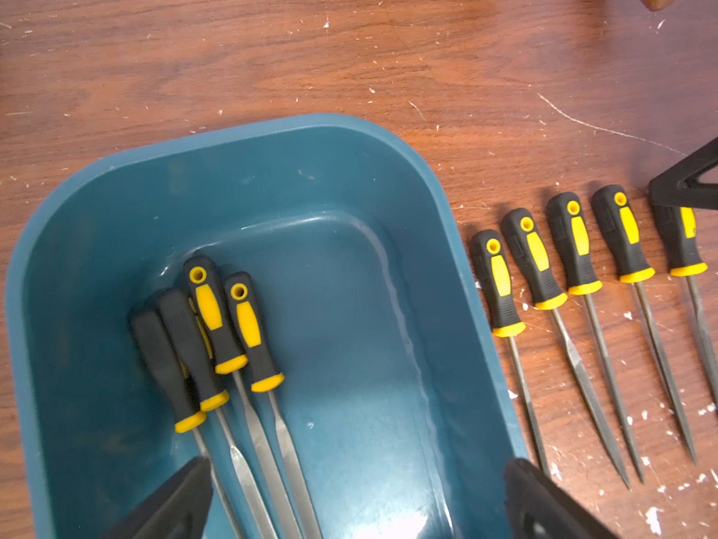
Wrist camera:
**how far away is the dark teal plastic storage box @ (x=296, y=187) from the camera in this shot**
6.6 in.

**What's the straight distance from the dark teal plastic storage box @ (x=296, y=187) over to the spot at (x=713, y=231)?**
11.9 in.

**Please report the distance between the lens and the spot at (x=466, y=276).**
4.9 in.

